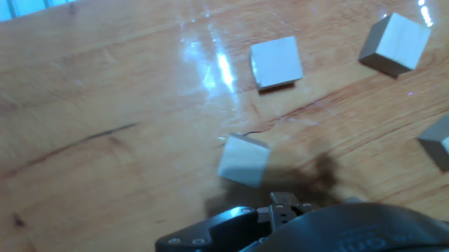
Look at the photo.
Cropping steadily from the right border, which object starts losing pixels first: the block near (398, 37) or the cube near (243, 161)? The block.
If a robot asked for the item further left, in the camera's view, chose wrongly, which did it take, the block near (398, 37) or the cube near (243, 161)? The block.
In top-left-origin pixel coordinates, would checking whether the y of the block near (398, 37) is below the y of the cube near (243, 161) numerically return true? Yes.
